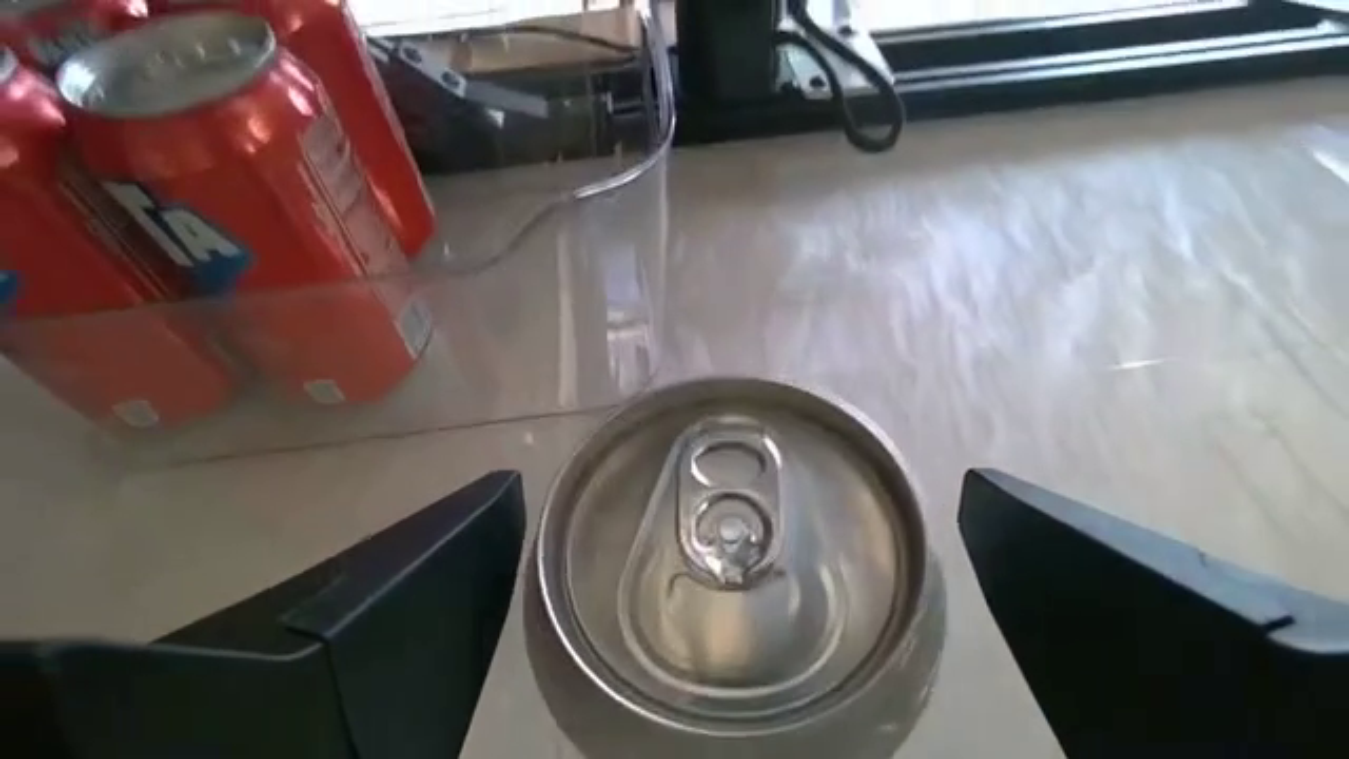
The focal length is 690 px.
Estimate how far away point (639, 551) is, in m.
0.097
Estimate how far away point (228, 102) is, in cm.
18.5
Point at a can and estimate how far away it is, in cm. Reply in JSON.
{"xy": [738, 604], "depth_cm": 9.2}
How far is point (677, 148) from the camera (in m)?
0.380
